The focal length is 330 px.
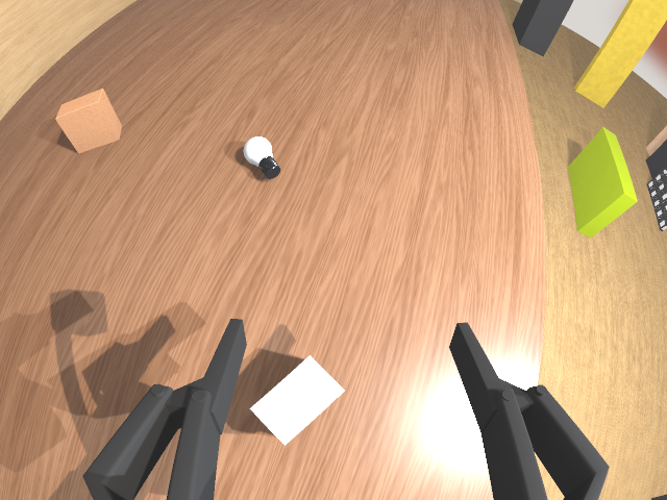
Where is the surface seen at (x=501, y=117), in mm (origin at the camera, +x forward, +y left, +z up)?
(411, -250, 197)

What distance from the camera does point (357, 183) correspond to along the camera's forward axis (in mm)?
329

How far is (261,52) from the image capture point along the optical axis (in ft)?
1.404

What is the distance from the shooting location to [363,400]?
0.240 meters

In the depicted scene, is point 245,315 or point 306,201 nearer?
point 245,315

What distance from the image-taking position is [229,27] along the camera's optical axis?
0.466m

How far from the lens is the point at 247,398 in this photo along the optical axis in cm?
23.2

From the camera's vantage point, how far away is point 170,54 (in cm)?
42.2

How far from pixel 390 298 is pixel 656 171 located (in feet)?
9.263

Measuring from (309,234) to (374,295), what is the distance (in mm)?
81

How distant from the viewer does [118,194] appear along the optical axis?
302 mm

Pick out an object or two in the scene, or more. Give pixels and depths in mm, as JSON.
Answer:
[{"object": "bulb", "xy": [262, 156], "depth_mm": 305}, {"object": "block", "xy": [297, 400], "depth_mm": 203}, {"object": "box", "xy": [90, 121], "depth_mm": 291}]

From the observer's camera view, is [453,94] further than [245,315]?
Yes

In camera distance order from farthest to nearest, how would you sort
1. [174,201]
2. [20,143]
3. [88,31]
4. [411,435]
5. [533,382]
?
[88,31], [20,143], [174,201], [533,382], [411,435]

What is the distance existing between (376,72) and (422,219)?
25.3 cm

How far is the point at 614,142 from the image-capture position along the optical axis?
1.107m

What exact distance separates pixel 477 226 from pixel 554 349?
1074mm

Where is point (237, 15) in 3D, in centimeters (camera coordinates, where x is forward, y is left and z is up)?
(49.1, 18.4, 44.9)
